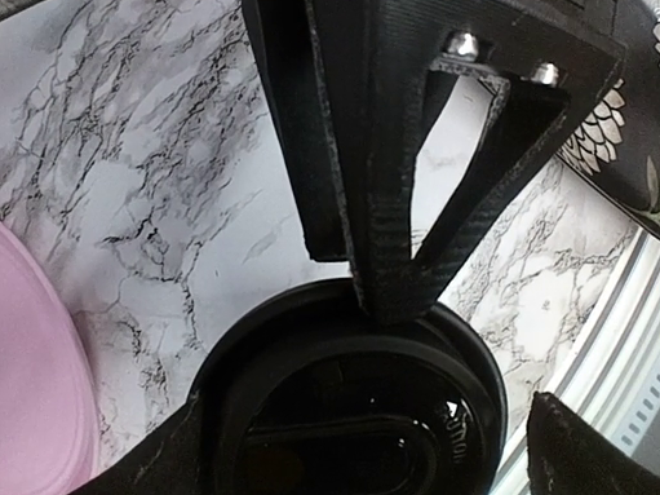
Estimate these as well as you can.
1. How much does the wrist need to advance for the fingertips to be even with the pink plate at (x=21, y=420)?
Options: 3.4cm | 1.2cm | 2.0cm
3.4cm
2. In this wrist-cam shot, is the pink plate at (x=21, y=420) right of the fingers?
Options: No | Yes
No
